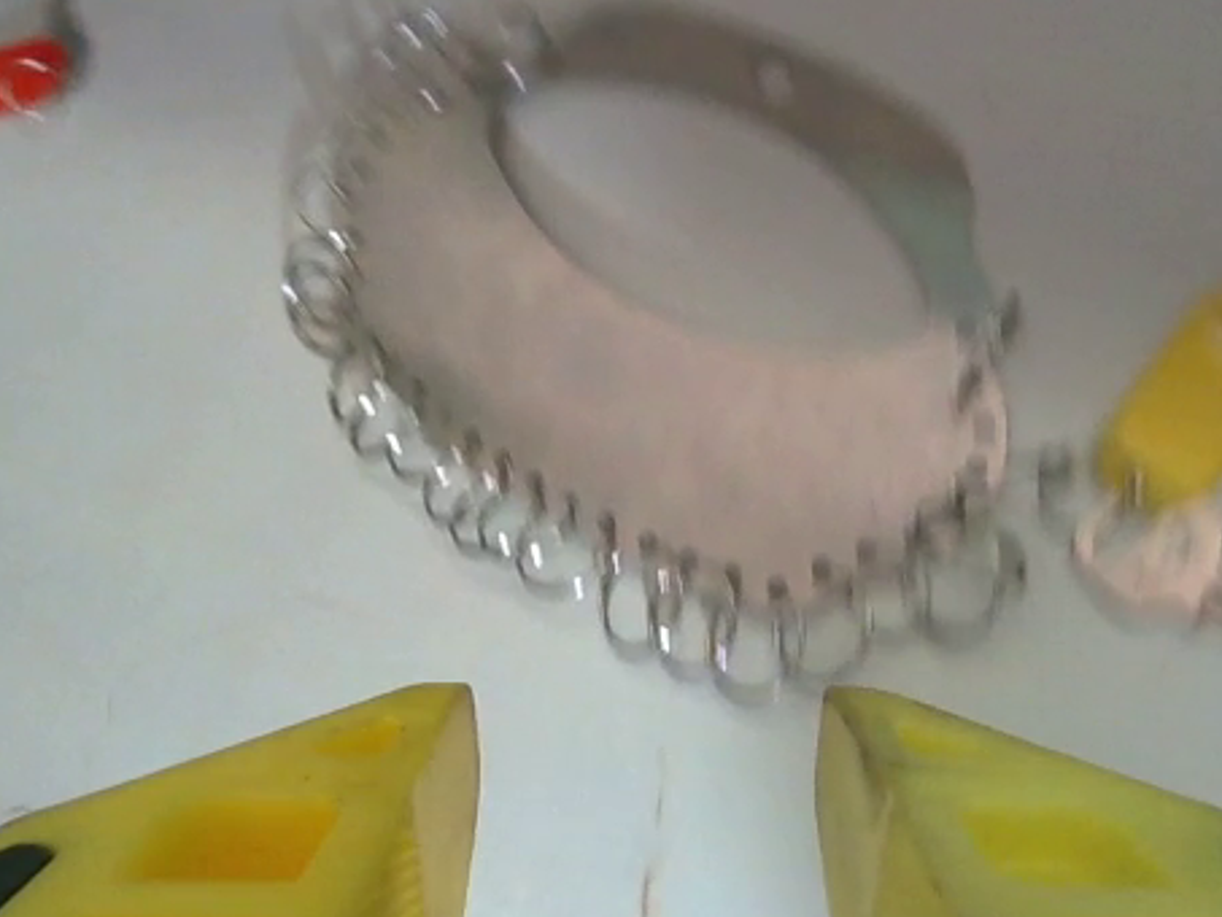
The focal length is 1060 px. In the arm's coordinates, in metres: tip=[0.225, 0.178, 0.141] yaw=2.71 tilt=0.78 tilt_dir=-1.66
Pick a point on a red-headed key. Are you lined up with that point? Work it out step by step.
Red-headed key: at (14, 71)
Where the gripper would land, going straight down: (843, 685)
Gap right in the picture ~ -0.241 m
Gap up in the picture ~ 0.173 m
Picture right, in the arm's axes = (cos(yaw), sin(yaw)) = (cos(2.71), sin(2.71)) = (-0.908, 0.418)
Picture up, in the arm's axes = (-sin(yaw), cos(yaw)) = (-0.418, -0.908)
Move = gap right * picture right + gap up * picture up = -0.241 * (-0.908, 0.418) + 0.173 * (-0.418, -0.908) = (0.147, -0.258) m
Goal = tip + move = (0.225, 0.178) + (0.147, -0.258) = (0.372, -0.080) m
Distance to move = sqrt(0.147**2 + (-0.258)**2) = 0.297 m
Lined up (within 0.02 m)? 0.297 >= 0.02, so no
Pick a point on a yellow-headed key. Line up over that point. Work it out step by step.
Yellow-headed key: at (1207, 395)
Where the gripper would land, going straight down: (843, 685)
Gap right in the picture ~ 0.071 m
Gap up in the picture ~ 0.054 m
Picture right, in the arm's axes = (cos(yaw), sin(yaw)) = (cos(2.71), sin(2.71)) = (-0.908, 0.418)
Picture up, in the arm's axes = (-sin(yaw), cos(yaw)) = (-0.418, -0.908)
Move = gap right * picture right + gap up * picture up = 0.071 * (-0.908, 0.418) + 0.054 * (-0.418, -0.908) = (-0.087, -0.019) m
Goal = tip + move = (0.225, 0.178) + (-0.087, -0.019) = (0.138, 0.159) m
Distance to move = sqrt((-0.087)**2 + (-0.019)**2) = 0.089 m
Lined up already (within 0.02 m)? 0.089 >= 0.02, so no
